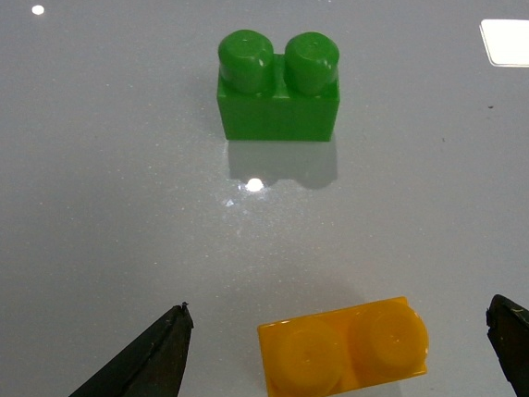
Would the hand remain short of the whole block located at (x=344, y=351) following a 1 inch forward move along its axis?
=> No
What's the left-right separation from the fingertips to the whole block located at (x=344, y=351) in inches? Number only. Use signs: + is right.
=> +0.3
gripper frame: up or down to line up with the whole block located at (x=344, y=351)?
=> down
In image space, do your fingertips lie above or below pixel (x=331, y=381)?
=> Above
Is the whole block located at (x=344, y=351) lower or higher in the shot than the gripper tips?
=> Lower
